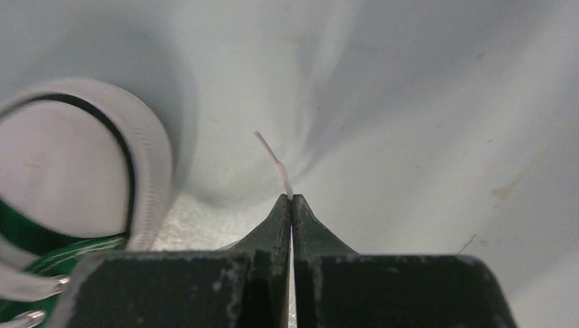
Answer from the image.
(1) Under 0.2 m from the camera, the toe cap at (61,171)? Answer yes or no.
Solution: Yes
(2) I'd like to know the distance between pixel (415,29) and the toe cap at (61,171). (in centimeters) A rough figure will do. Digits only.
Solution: 16
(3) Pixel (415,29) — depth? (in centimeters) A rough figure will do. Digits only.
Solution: 13
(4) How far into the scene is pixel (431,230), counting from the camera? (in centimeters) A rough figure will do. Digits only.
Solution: 19
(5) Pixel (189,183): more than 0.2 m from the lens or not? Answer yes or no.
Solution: No
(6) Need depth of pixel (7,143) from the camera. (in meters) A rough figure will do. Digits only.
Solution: 0.11
